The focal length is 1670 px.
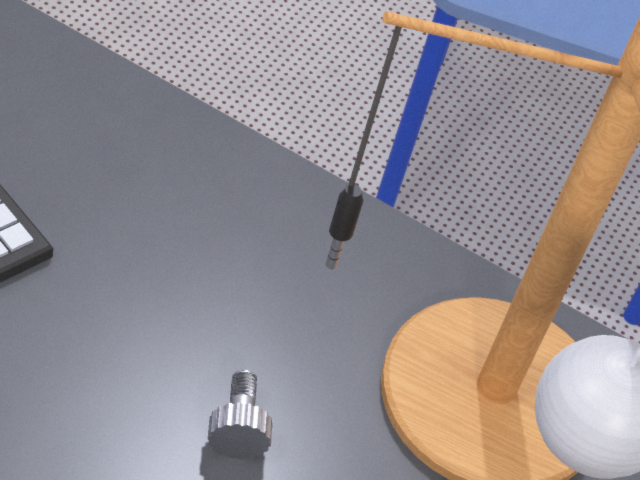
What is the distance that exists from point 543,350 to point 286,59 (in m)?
1.495

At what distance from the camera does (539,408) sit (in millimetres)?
772

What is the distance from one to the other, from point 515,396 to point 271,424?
16.7cm

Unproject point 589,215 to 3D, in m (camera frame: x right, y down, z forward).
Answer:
(0.148, -0.014, 0.918)

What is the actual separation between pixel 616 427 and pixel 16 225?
47.5 centimetres

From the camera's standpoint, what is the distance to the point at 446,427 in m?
1.041

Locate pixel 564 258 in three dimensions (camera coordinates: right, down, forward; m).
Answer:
(0.139, 0.011, 0.947)

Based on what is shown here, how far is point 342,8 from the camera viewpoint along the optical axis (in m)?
2.631

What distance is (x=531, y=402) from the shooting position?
1.065m

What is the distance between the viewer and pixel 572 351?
770 millimetres

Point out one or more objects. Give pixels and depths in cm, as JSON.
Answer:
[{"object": "ball", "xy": [592, 407], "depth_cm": 74.8}, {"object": "bolt", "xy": [240, 421], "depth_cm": 98.8}]

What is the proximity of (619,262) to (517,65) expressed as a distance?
39.9cm

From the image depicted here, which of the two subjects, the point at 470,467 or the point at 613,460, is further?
the point at 470,467

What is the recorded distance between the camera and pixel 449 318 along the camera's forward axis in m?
1.097

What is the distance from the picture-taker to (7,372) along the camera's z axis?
102.5 centimetres

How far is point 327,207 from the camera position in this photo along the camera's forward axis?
1.158 meters

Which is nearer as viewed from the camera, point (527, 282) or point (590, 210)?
point (590, 210)
